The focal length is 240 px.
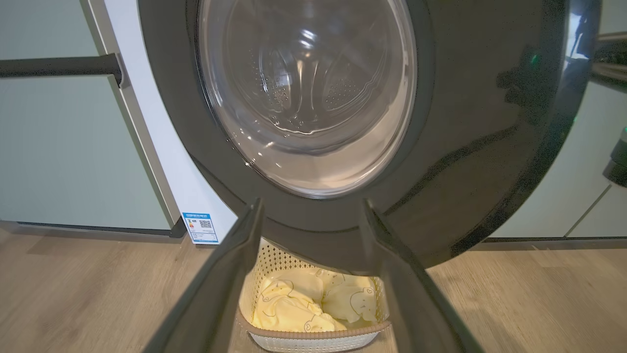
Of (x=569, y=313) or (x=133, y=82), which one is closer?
(x=133, y=82)

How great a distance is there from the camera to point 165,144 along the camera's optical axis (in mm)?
464

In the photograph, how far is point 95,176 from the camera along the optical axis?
510 mm

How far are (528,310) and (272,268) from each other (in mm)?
631

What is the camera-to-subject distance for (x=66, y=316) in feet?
1.706

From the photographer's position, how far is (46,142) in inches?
18.01

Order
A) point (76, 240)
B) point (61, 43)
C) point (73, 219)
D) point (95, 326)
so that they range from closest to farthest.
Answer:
point (61, 43), point (95, 326), point (73, 219), point (76, 240)

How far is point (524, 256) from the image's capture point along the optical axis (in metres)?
0.695

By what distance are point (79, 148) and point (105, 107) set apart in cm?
13.0

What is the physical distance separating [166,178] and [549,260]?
106.7cm

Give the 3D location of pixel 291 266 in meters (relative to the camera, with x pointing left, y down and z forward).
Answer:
(0.055, 0.239, 0.609)

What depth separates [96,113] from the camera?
425mm

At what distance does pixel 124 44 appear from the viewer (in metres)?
0.359

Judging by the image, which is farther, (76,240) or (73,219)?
(76,240)

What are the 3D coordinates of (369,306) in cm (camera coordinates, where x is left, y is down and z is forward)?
(-10.3, 25.0, 44.8)

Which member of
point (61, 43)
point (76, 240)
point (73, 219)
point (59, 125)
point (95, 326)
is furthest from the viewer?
point (76, 240)

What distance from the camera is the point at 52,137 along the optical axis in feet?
1.481

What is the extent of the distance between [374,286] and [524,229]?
0.455 meters

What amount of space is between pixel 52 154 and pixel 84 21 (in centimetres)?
30.8

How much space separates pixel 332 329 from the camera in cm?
42.5

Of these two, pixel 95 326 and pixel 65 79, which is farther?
pixel 95 326

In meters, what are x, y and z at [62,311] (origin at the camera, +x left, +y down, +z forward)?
(0.594, 0.328, 0.528)

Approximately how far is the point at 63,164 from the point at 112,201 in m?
0.124
